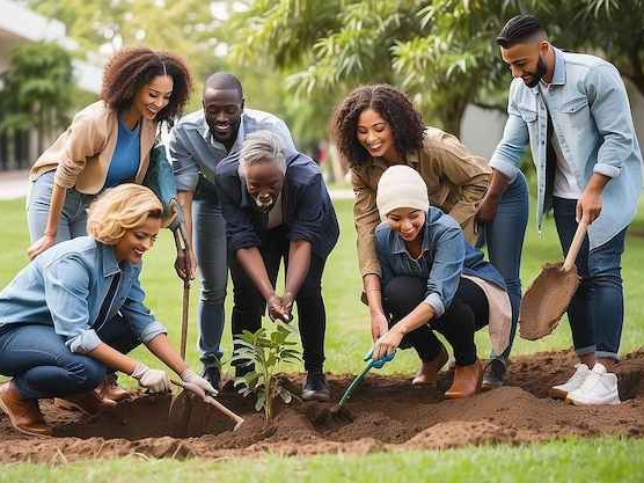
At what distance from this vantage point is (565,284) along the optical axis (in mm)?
4949

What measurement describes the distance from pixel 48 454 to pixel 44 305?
3.00ft

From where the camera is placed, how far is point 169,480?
3.31 m

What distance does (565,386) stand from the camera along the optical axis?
5.08 metres

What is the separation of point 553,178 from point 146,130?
1977mm

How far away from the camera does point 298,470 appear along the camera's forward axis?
3433 mm

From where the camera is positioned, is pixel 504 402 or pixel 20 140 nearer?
pixel 504 402

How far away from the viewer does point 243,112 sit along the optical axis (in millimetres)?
5171

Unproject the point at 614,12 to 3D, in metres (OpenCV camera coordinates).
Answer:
(3.48, -2.73, 12.55)

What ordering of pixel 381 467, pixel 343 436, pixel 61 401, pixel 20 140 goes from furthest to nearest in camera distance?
pixel 20 140
pixel 61 401
pixel 343 436
pixel 381 467

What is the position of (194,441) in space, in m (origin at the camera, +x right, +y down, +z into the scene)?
(-0.51, 0.80, 4.18)

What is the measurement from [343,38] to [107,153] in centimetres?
960

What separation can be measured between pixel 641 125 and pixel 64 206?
29949mm

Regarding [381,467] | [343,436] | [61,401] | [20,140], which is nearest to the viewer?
[381,467]

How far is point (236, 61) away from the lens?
51.3 feet

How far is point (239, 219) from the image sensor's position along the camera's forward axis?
4913 mm

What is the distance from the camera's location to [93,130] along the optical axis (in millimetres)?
4838

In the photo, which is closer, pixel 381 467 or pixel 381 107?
pixel 381 467

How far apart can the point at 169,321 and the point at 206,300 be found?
8.48 ft

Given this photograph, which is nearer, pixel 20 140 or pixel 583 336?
pixel 583 336

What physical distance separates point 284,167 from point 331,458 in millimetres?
1543

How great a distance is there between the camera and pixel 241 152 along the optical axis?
4.65 metres

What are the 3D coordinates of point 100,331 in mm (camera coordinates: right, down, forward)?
(-1030, 420, 4874)
